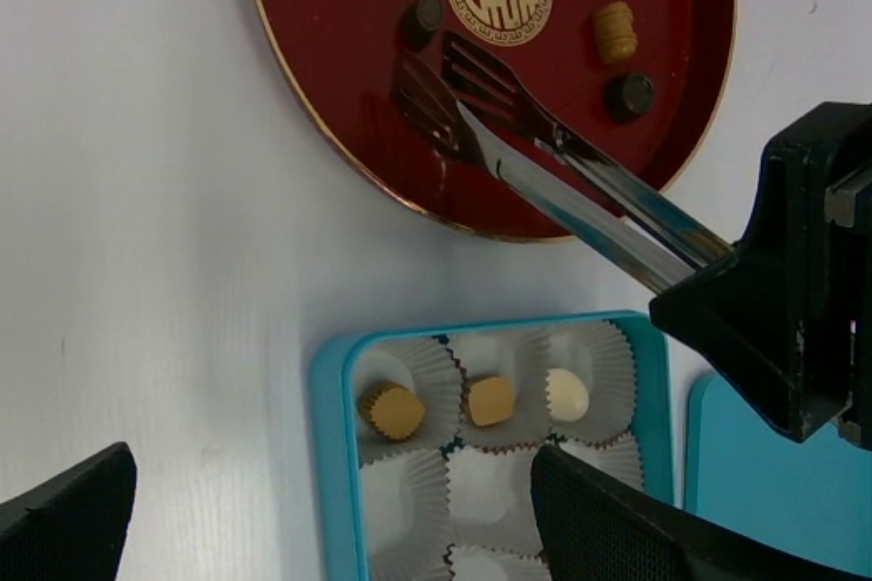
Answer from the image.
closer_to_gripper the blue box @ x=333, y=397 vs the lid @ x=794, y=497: the blue box
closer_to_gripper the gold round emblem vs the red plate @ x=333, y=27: the red plate
